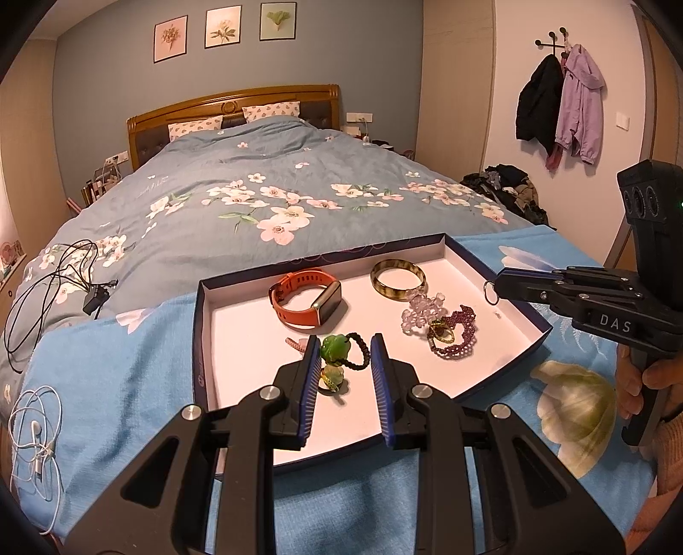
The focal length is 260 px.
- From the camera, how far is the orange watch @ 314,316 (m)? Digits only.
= 0.222
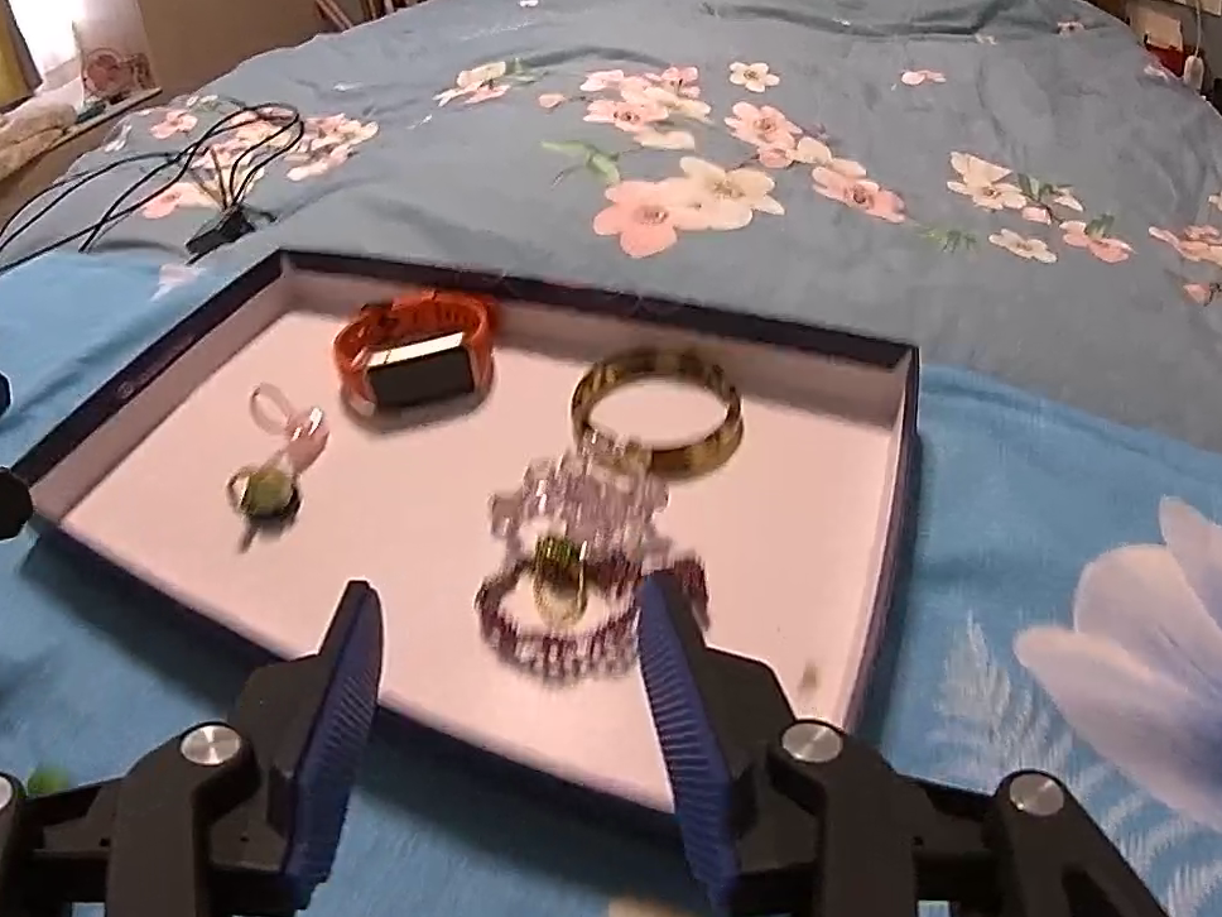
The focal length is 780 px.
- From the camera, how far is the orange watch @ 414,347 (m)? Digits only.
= 0.295
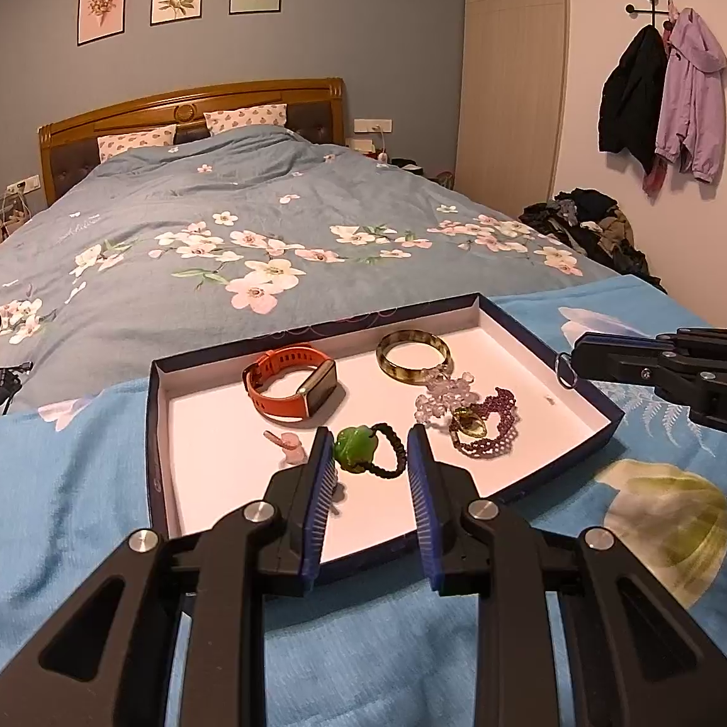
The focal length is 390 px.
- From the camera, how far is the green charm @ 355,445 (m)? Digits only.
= 0.117
